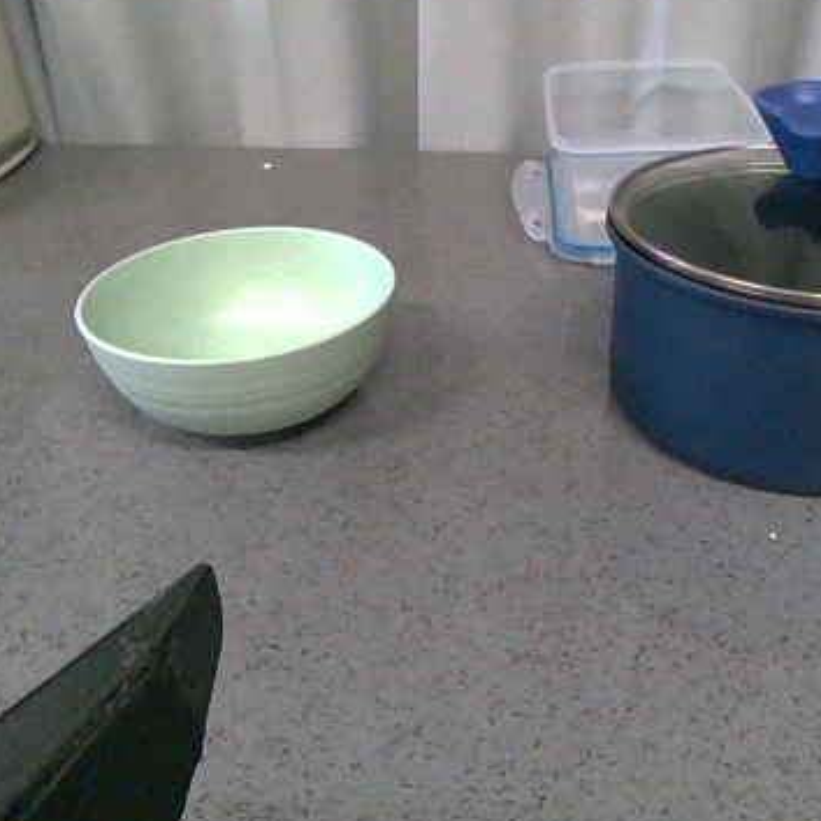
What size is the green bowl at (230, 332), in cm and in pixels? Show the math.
Physical span ≈ 12.1 cm
Opposite edges: (82, 331), (383, 331)
Apparent span = 383 − 82 = 301 px
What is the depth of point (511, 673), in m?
0.282
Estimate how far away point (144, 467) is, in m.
0.378
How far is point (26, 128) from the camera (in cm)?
72.6
